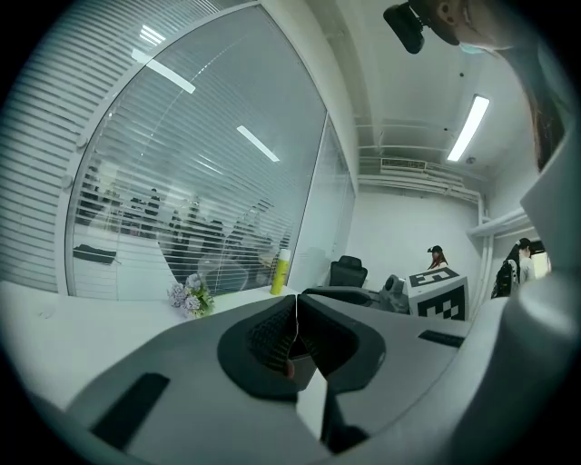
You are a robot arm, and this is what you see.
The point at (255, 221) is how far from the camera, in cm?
62.4 cm
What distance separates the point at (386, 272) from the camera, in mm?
2408 mm
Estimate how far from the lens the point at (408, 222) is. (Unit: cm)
240.6 cm
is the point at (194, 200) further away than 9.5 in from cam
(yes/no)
yes
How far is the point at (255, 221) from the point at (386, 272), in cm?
288.4 cm
